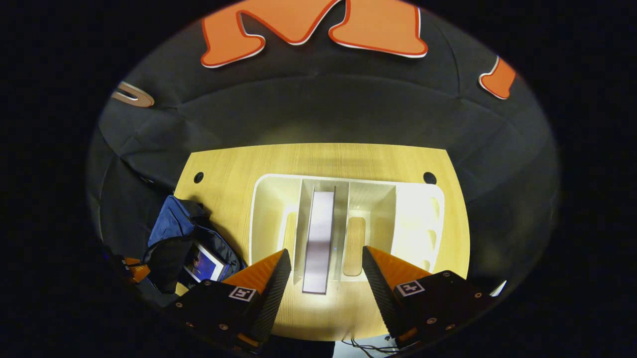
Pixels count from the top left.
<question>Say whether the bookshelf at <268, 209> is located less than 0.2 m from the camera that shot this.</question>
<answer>no</answer>
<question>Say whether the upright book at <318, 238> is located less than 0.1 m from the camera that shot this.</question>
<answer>no</answer>
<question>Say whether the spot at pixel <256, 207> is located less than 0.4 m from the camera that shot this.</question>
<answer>yes</answer>
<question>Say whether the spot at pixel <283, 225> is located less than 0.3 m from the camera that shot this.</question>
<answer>no</answer>
